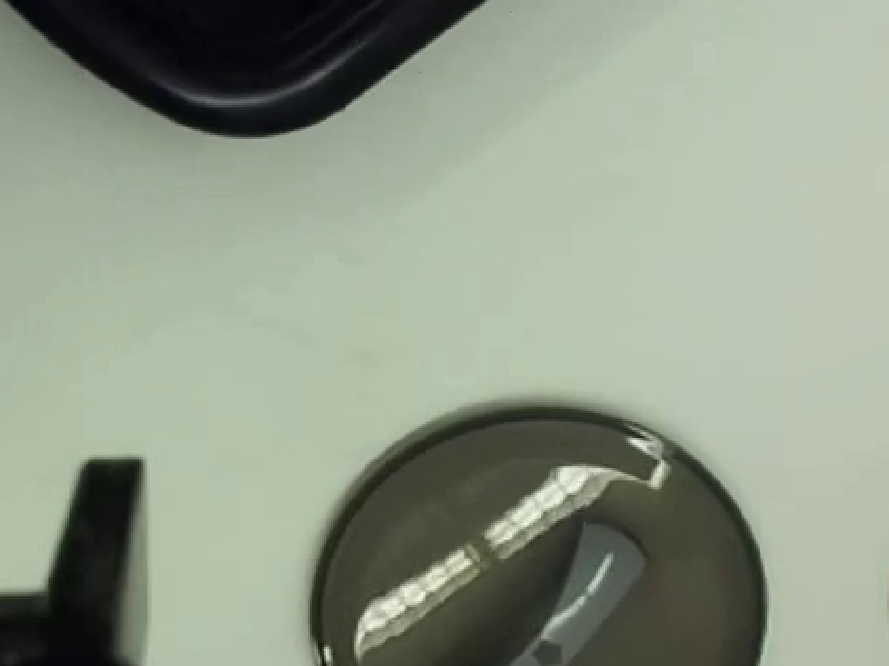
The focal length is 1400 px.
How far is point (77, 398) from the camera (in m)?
0.348
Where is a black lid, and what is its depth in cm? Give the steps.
Pixel: (535, 590)
Edges: (313, 612), (764, 612)
Span in the image = 764 - 313 = 451 px
Real span: about 11.4 cm
Depth = focal length * real span / span in the image = 1400 * 11.4 / 451 = 35.4 cm
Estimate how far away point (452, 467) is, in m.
0.346
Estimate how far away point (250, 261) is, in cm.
33.7
